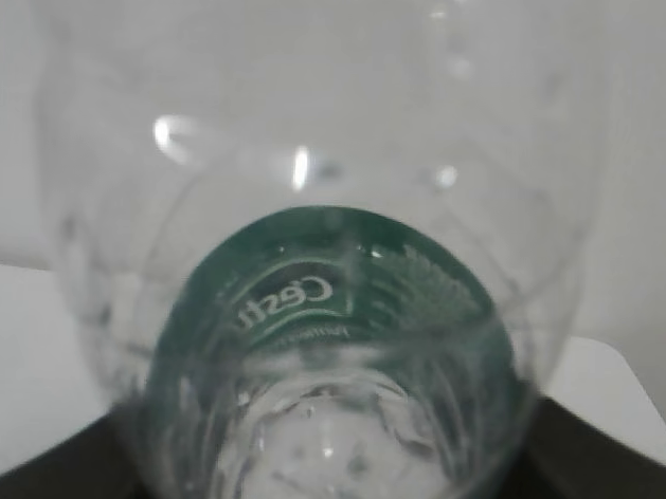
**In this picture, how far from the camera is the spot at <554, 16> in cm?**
40 centimetres

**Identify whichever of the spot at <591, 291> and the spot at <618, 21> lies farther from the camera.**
the spot at <591, 291>

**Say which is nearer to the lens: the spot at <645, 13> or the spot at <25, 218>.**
the spot at <645, 13>

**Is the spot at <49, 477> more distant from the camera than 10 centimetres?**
no

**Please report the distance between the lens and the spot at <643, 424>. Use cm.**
42 centimetres

